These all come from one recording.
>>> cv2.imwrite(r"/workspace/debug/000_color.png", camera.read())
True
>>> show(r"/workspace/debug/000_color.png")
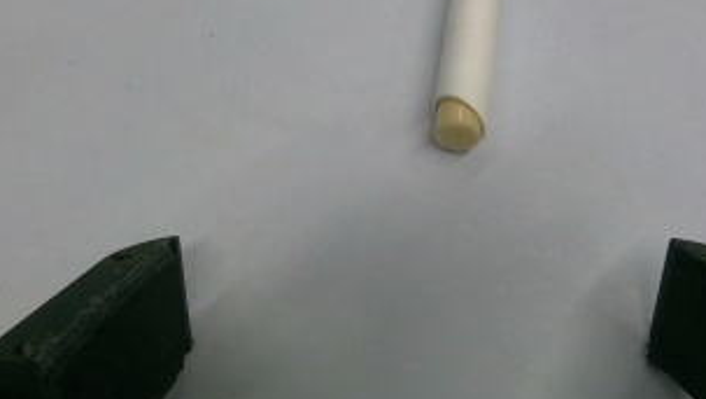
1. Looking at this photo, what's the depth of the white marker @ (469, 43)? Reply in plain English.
12.5 centimetres from the camera.
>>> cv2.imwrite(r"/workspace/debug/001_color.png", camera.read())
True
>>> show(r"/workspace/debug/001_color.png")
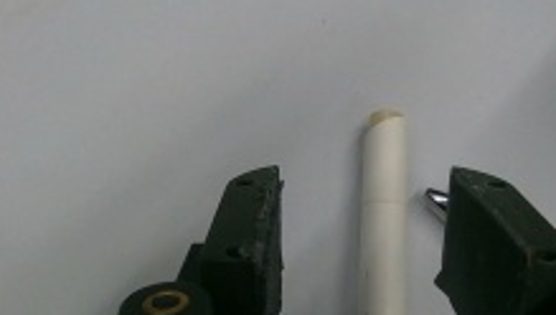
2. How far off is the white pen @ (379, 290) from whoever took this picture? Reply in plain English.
Somewhere near 14.4 centimetres.
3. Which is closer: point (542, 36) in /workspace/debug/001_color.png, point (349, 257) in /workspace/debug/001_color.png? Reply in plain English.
That would be point (349, 257) in /workspace/debug/001_color.png.
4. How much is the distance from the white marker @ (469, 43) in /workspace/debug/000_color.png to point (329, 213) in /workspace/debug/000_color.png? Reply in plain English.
The distance is about 5.5 centimetres.
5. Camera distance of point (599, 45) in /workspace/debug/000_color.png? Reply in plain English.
It's about 13.4 centimetres away.
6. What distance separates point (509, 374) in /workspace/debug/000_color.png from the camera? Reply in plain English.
Close to 9.7 centimetres.
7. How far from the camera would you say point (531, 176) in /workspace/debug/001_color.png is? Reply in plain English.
Roughly 16.3 centimetres from the viewpoint.
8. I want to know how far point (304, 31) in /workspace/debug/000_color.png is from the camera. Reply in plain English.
Close to 13.9 centimetres.
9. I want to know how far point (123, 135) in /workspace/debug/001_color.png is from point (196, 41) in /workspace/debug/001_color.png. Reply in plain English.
My estimate is 3.9 centimetres.
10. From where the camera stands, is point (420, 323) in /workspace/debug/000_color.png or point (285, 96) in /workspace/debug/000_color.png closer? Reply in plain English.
That would be point (420, 323) in /workspace/debug/000_color.png.
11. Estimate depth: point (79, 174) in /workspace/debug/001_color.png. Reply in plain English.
The depth is 16.6 centimetres.
